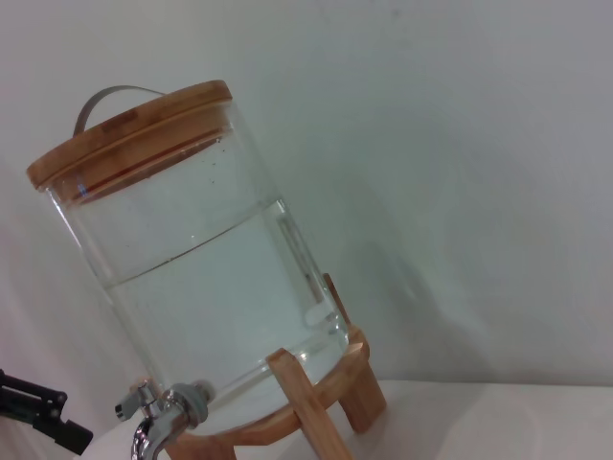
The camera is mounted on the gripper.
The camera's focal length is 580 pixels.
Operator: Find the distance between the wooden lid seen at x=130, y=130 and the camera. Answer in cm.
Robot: Along the camera's viewing axis, the wooden lid seen at x=130, y=130 is 35.6 cm out.
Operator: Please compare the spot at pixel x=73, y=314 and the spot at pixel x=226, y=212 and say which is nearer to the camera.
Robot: The spot at pixel x=73, y=314 and the spot at pixel x=226, y=212 differ in depth, and the closer of them is the spot at pixel x=226, y=212.
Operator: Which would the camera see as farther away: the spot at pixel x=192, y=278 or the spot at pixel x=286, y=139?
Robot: Of the pair the spot at pixel x=192, y=278 and the spot at pixel x=286, y=139, the one farther out is the spot at pixel x=286, y=139.
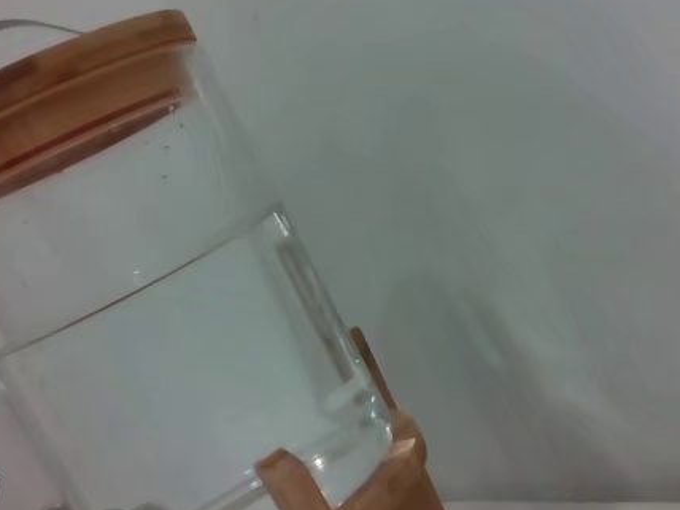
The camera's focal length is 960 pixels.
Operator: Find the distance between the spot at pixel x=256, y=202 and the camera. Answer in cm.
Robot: Along the camera's viewing axis, the spot at pixel x=256, y=202 is 41.9 cm out.
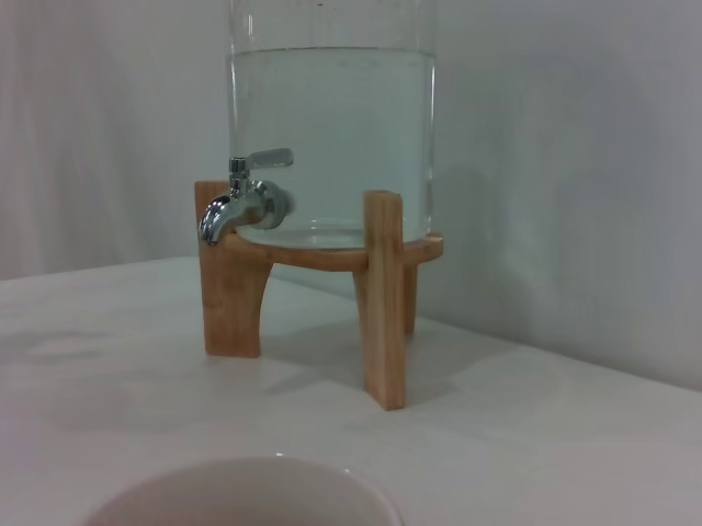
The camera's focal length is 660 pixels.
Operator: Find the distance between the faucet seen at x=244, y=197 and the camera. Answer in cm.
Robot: Along the camera's viewing axis, the faucet seen at x=244, y=197 is 43.4 cm out.
